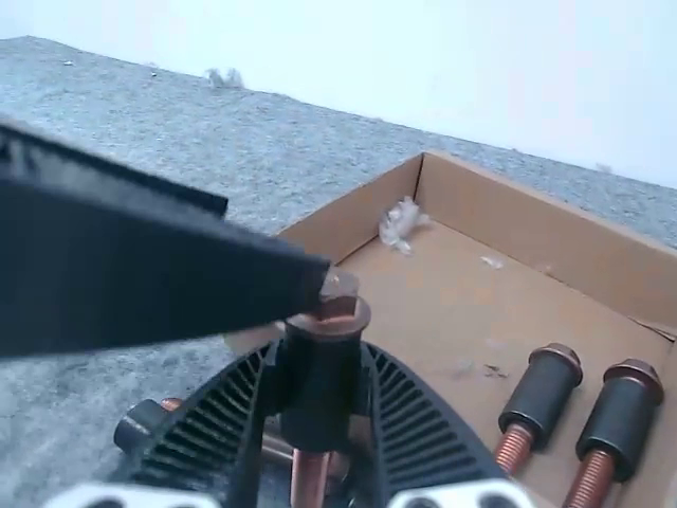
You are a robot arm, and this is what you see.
**Question:** How far is the spot at (352, 103) from me, looking through this camera?
**Answer:** Close to 18.0in.

**Question:** Tell me which of the spot at (236, 445) and the spot at (13, 50) sits nearer to the lens.
**Answer:** The spot at (236, 445), I think.

**Question:** At what distance from the camera does the spot at (74, 72) appear?
**Answer:** I'd estimate 19.5in.

**Question:** Who is nearer to the camera, the spot at (359, 376) or the spot at (600, 21)?
**Answer:** It looks like the spot at (359, 376) is nearer.

